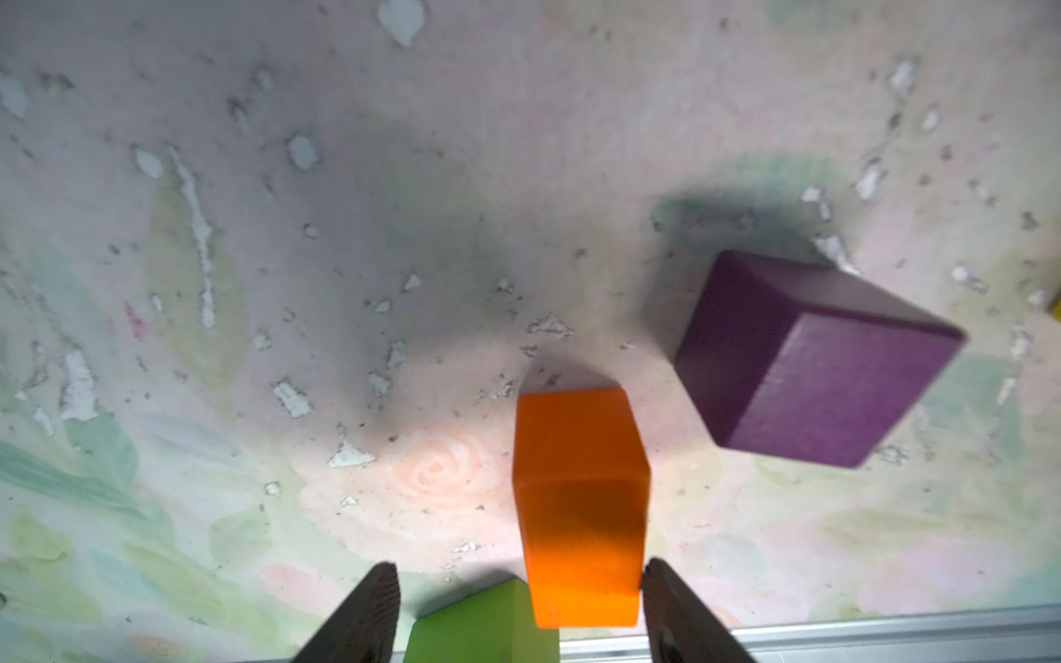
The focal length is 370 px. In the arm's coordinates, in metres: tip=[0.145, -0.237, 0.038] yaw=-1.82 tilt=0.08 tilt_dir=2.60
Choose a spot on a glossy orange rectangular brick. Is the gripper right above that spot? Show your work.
Glossy orange rectangular brick: at (577, 517)
Going straight down, the gripper lands at: (522, 555)
Offset right in the image ≈ 0.013 m
Offset up in the image ≈ 0.020 m
Image right, in the arm's axes = (cos(yaw), sin(yaw)) = (cos(-1.82), sin(-1.82)) = (-0.247, -0.969)
Image up, in the arm's axes = (-sin(yaw), cos(yaw)) = (0.969, -0.247)
Move = offset right × image right + offset up × image up = 0.013 × (-0.247, -0.969) + 0.020 × (0.969, -0.247) = (0.016, -0.018) m
Target = tip + move = (0.145, -0.237) + (0.016, -0.018) = (0.161, -0.255) m
Distance to move = √(0.016² + (-0.018)²) = 0.024 m
Lined up (within 0.02 m)? 0.024 ≥ 0.02, so no
